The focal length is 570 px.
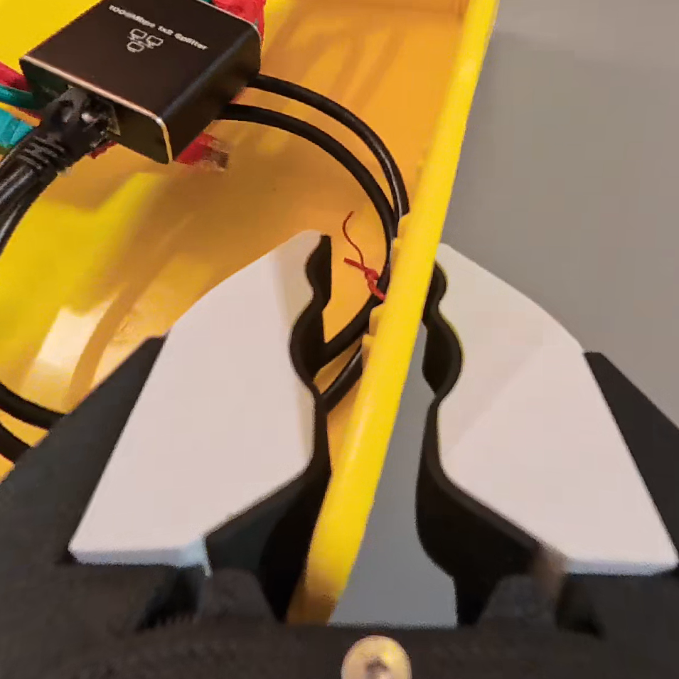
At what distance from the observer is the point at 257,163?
0.783 ft

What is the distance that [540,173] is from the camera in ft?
0.761

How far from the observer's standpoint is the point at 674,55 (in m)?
0.249

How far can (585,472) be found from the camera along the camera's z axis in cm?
7.4

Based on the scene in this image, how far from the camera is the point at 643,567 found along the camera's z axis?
6.4cm

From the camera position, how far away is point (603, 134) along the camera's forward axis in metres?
0.236

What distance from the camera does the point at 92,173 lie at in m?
0.246

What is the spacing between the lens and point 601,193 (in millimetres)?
224

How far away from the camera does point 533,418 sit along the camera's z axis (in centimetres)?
8.2
